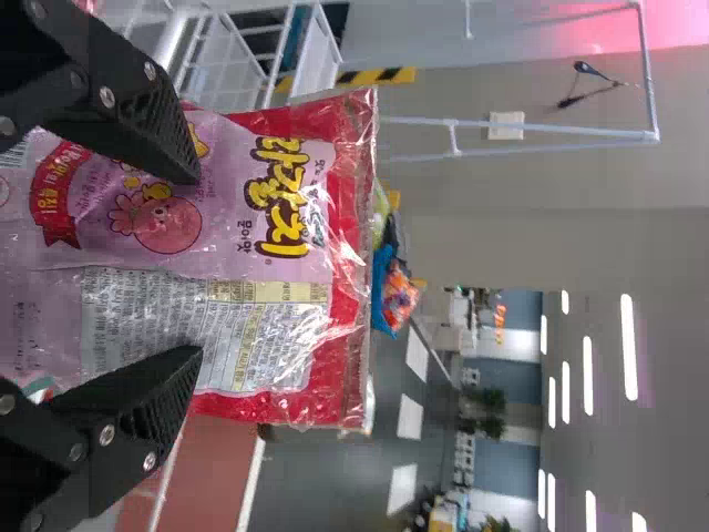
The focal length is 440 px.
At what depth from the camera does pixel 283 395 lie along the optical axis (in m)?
0.19

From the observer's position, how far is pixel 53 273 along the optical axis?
16.4 centimetres

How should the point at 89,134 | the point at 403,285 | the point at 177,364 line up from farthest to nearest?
the point at 403,285 → the point at 177,364 → the point at 89,134

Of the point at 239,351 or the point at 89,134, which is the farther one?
the point at 239,351

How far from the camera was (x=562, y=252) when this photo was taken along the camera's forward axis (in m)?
1.67

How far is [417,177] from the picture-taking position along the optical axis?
1.61 m

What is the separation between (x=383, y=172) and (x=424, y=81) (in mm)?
471

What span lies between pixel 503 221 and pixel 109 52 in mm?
1552

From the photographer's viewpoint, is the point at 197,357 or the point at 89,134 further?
the point at 197,357

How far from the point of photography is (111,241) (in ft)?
0.56

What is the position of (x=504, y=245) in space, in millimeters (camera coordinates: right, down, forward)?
(567, -70, 1705)

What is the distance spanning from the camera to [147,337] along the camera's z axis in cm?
16.4

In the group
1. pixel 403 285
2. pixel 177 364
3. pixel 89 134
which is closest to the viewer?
pixel 89 134

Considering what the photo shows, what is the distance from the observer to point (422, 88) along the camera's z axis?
5.866ft

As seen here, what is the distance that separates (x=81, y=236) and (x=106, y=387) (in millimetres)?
73

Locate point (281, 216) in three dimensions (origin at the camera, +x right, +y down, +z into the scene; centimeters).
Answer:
(-3.1, -1.9, 17.5)

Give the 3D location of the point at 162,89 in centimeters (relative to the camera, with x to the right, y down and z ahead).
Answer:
(-6.1, -5.4, 13.5)

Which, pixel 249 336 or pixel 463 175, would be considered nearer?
pixel 249 336

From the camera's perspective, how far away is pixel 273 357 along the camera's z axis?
0.600ft

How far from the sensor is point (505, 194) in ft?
4.90

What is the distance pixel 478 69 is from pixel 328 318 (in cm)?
181.6

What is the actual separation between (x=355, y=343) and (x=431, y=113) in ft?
5.46

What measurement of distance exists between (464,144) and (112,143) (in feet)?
5.12
